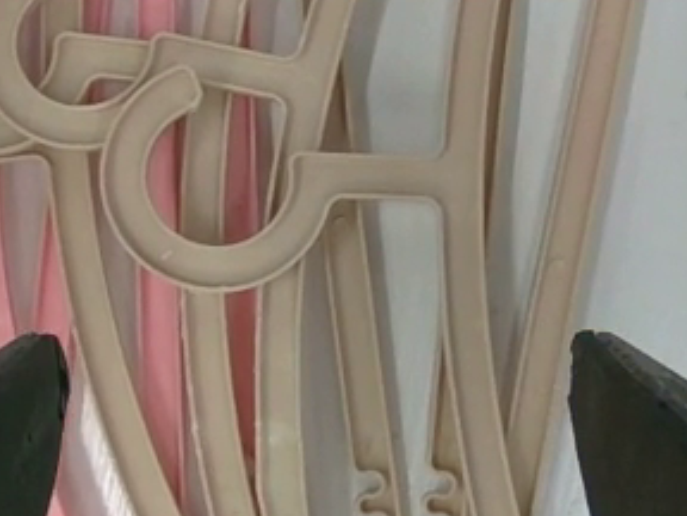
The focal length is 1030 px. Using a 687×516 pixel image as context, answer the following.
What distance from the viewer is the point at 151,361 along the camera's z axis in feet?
1.234

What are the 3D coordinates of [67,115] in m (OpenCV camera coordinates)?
(-0.098, -0.051, 0.365)

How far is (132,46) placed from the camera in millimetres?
377

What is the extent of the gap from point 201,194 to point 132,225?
0.104ft

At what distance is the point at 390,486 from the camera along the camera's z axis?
36.7cm

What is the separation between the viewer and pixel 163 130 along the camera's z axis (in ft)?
1.196

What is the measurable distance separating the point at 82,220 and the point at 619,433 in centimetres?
28.1

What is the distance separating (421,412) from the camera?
37.2 cm

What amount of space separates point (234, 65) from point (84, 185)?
0.230 ft

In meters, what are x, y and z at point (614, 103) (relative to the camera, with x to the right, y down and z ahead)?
(0.096, -0.055, 0.366)

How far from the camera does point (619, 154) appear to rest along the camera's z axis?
0.375 metres

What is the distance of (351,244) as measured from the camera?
375 millimetres

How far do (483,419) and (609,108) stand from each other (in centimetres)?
11.8

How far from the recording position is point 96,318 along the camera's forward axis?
0.371 meters

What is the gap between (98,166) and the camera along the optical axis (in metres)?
0.381

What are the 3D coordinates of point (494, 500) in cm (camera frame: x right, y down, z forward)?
(5.1, 8.1, 35.0)

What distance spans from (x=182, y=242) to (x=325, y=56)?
8.7 centimetres

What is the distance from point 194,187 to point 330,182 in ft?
0.168
